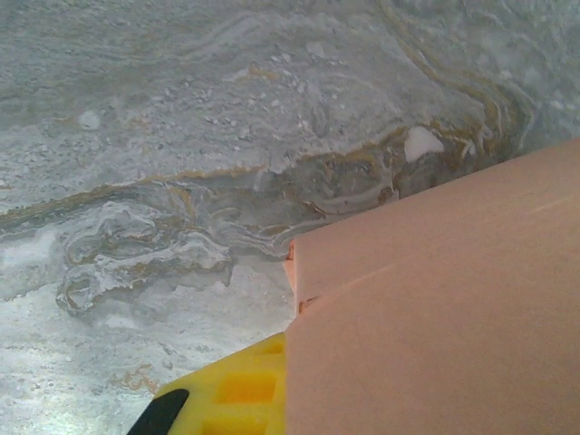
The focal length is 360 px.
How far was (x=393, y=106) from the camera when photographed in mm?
191

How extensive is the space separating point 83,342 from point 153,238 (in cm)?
7.8

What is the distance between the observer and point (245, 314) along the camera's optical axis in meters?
0.210

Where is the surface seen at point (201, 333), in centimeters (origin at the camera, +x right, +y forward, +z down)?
(-5.5, 21.1, 6.9)

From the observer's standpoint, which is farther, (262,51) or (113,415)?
(113,415)

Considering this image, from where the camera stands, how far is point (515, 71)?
7.45 inches

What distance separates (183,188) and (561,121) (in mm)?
212

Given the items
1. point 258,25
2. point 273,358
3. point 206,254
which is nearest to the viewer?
point 273,358

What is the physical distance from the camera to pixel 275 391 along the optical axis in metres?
0.063

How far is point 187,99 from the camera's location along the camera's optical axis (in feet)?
0.616

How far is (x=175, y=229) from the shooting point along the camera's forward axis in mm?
200

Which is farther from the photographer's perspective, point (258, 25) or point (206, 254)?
point (206, 254)

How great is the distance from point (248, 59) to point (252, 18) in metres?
0.020

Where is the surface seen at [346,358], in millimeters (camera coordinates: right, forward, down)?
(11, 74, 29)

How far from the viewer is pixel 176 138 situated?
0.627 feet

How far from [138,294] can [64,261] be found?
0.045 meters

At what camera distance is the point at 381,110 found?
0.627 feet

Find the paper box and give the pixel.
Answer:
(435,308)
